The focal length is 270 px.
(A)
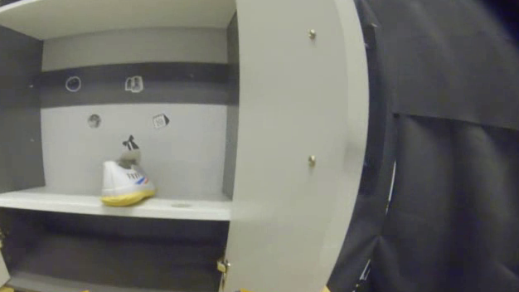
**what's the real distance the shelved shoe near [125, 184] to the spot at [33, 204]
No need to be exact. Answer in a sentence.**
They're about 176 mm apart.

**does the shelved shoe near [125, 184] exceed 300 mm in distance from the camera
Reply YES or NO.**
YES

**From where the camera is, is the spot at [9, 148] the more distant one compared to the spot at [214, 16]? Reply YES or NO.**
NO

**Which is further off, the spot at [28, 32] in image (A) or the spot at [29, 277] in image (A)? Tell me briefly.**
Probably the spot at [28, 32] in image (A).

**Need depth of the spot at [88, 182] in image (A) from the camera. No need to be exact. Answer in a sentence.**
The spot at [88, 182] in image (A) sits about 577 mm away.

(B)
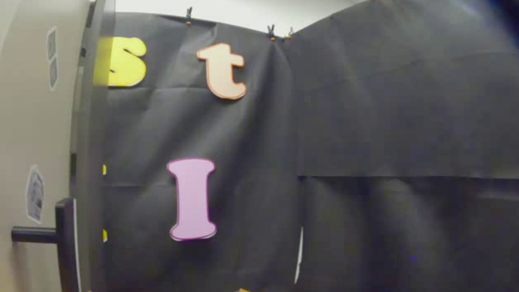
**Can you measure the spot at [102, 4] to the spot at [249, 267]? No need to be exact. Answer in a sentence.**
The distance is about 1048 mm.

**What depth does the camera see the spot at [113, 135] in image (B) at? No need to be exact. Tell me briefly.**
Looks like 817 mm.

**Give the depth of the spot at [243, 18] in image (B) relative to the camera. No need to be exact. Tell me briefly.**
Roughly 1127 mm.

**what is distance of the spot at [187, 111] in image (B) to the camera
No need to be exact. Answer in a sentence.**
The camera is 945 mm from the spot at [187, 111] in image (B).

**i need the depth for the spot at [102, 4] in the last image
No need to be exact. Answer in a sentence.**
I'd estimate 329 mm.

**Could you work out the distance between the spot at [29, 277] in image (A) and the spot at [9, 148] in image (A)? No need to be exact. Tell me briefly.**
Just about 333 mm.

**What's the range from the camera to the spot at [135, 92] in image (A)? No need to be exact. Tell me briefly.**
Close to 593 mm.

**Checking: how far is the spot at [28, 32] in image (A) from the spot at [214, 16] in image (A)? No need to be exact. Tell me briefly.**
Best guess: 454 mm.

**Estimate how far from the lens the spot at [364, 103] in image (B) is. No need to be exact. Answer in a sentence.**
It's about 864 mm away.

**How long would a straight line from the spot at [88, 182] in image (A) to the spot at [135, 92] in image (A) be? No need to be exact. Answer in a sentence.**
They're about 299 mm apart.

